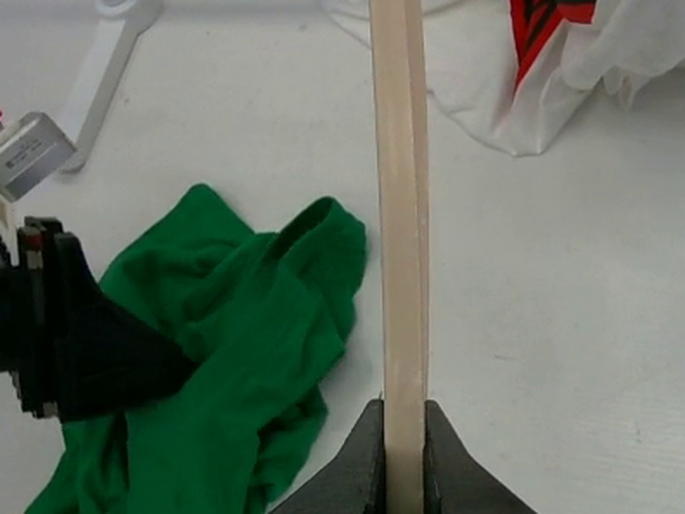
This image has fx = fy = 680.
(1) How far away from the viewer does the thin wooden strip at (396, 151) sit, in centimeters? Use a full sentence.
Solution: Seen from the camera, the thin wooden strip at (396, 151) lies at a depth of 12.5 cm.
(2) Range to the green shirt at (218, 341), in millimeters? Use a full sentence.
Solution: From the lens, the green shirt at (218, 341) is about 457 mm away.
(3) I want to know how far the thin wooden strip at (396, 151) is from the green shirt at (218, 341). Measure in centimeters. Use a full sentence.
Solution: The straight-line distance between the thin wooden strip at (396, 151) and the green shirt at (218, 341) is 35.2 cm.
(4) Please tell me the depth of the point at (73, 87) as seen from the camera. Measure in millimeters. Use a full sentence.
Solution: The distance from the camera to the point at (73, 87) is 671 mm.
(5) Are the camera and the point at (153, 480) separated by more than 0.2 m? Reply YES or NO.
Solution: YES
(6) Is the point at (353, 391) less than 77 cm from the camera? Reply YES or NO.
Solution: YES
